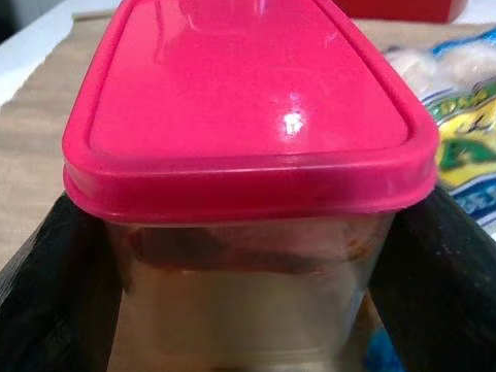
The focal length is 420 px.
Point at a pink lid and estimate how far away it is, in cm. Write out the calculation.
Location: (233, 104)
Opposite edges: (72, 110), (415, 97)
Apparent size = √((415 − 72)² + (110 − 97)²) = 343 px
Physical size ≈ 6.1 cm
Distance from the camera = focal length × physical size / apparent size = 420 × 6.1 / 343 = 7.5 cm
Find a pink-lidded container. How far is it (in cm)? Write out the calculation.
Location: (246, 145)
Opposite edges: (64, 182), (434, 168)
Apparent size = √((434 − 64)² + (182 − 168)²) = 370 px
Physical size ≈ 5.7 cm
Distance from the camera = focal length × physical size / apparent size = 420 × 5.7 / 370 = 6.5 cm
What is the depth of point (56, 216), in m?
0.070
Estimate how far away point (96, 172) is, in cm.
6.0
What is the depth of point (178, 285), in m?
0.081
